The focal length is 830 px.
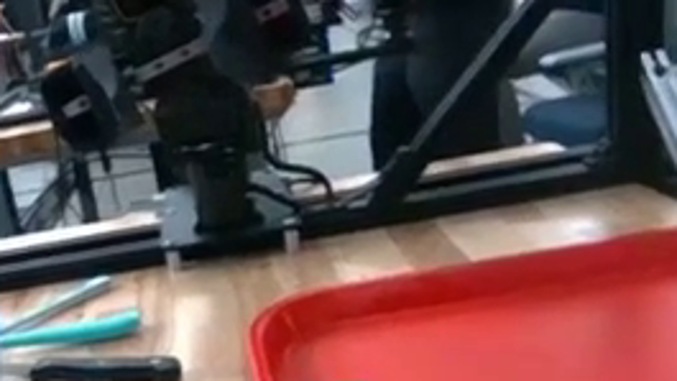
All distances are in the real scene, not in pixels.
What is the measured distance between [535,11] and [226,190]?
297 millimetres

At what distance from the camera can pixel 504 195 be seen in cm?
80.6

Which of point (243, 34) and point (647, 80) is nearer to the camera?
point (243, 34)

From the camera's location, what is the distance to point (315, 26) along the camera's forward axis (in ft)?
2.027

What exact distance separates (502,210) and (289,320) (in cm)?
29.2

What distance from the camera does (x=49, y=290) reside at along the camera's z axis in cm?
72.5

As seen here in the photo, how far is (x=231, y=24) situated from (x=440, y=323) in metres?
0.239

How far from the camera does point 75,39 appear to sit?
1.959 ft

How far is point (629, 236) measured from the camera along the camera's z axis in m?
0.616

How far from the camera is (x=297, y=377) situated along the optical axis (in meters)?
0.510

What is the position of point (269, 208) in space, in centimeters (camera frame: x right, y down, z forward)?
(-6.6, 1.7, 78.1)

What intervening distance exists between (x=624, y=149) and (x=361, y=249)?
0.245 m

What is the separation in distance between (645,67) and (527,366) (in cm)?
36.0

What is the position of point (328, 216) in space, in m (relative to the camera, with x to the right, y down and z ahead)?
(-0.012, 0.024, 0.774)

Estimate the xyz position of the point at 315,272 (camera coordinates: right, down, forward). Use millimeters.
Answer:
(-21, 67, 687)

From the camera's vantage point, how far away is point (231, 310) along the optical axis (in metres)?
0.622

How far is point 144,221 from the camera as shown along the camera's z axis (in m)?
0.824

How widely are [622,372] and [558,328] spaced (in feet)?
0.208

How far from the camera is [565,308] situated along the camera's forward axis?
0.568 metres
